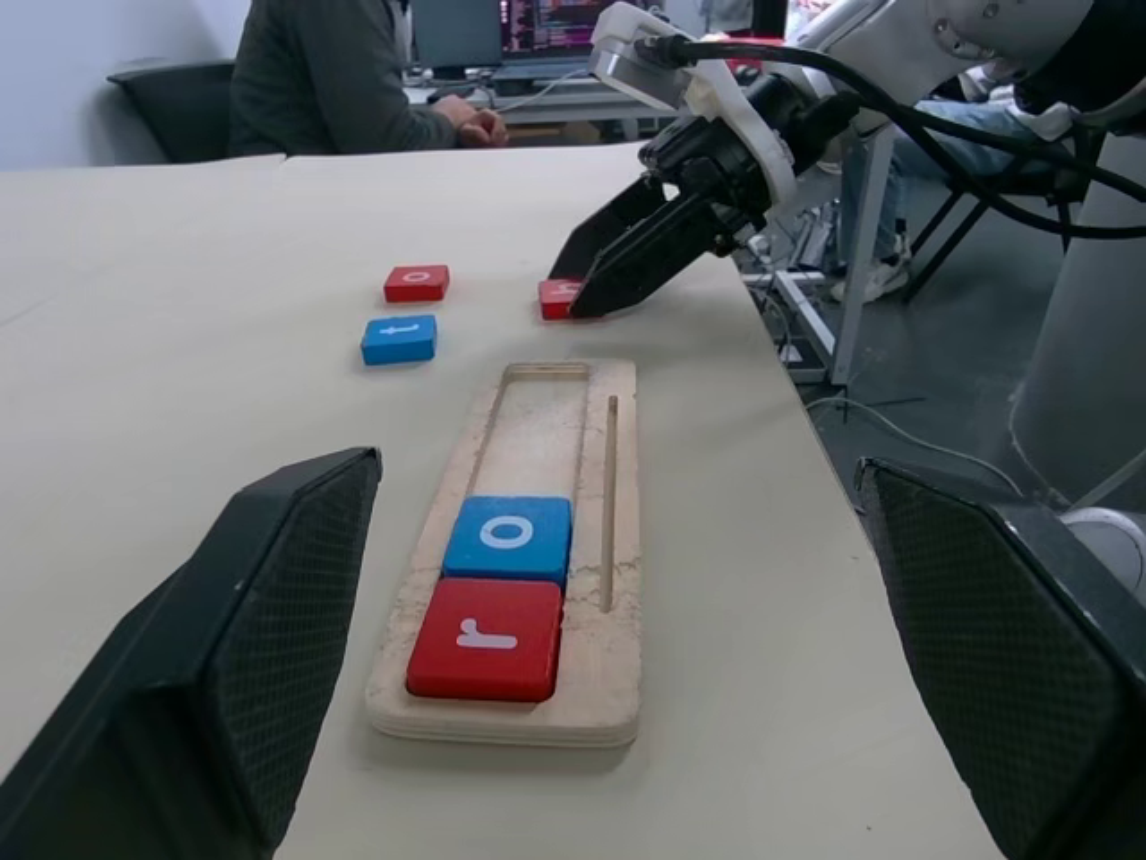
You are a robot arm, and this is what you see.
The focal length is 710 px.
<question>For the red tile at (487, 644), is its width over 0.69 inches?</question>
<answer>Yes.</answer>
